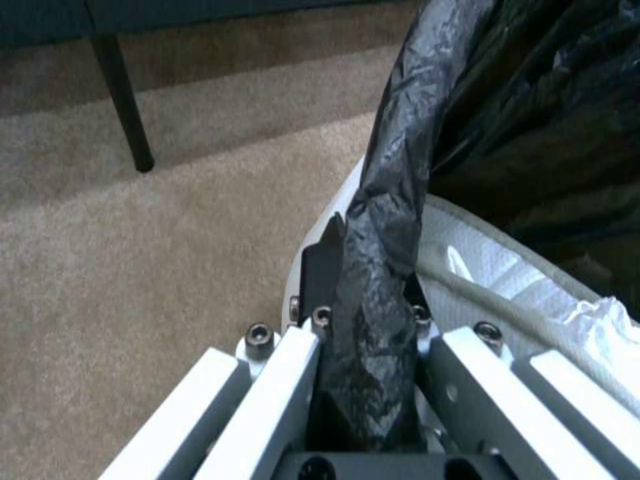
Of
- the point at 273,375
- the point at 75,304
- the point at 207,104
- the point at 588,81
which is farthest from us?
the point at 207,104

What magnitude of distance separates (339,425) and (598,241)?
0.188 meters

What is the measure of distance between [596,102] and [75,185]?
1.826ft

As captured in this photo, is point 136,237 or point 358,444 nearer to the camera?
point 358,444

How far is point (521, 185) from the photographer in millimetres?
194

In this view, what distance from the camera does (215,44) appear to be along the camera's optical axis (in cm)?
60.2

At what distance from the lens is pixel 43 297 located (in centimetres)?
39.1

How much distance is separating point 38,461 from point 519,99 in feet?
1.597

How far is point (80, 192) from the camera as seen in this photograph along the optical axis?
44.8cm

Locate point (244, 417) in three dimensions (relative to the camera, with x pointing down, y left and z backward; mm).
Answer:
(29, 16, -69)

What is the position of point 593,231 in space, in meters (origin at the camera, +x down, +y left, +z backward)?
(-0.002, -0.160, -0.187)

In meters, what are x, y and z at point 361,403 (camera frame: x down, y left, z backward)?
(0.032, -0.011, -0.084)

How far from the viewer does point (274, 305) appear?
0.448m

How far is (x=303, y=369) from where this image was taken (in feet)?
0.272

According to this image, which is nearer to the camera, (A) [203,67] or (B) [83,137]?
(B) [83,137]

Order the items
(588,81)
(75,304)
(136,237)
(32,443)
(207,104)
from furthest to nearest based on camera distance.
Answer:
(207,104)
(136,237)
(75,304)
(32,443)
(588,81)

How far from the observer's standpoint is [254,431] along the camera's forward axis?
6.7 cm

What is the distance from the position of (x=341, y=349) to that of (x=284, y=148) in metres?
0.483

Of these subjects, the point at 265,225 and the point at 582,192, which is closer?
the point at 582,192

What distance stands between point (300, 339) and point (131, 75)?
585 millimetres

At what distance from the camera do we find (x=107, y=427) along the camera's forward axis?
1.173 feet

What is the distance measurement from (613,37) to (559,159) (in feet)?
0.153

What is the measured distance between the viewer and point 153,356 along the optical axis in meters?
0.393
